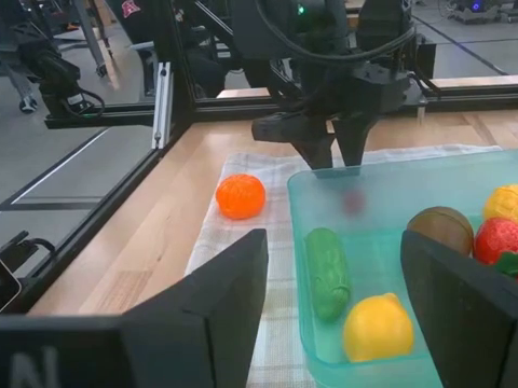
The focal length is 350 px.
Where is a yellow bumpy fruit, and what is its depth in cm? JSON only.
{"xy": [515, 204], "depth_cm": 29.4}
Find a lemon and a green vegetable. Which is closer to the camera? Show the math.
Lemon: at (379, 328), depth ≈ 20.6 cm
Green vegetable: at (330, 289), depth ≈ 25.4 cm
Compare the depths: 20.6 < 25.4
Closer: lemon
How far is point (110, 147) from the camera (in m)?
2.753
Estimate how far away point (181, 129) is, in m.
0.607
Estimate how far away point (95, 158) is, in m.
2.574
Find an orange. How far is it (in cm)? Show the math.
Position in the image: (240, 194)
Opposite edges: (216, 196), (264, 196)
Span in the image = 264 − 216 = 48 px
Actual span ≈ 5.1 cm
Distance = focal length × actual span ÷ span in the image = 350 × 5.1 ÷ 48 = 37.2 cm
